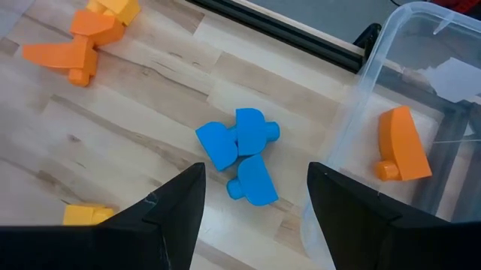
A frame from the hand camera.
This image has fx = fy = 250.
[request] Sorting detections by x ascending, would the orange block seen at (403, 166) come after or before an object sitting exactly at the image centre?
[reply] after
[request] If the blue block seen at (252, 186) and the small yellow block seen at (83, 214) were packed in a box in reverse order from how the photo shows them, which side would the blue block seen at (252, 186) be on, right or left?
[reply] left
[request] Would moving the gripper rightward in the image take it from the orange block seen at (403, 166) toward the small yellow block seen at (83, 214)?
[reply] no
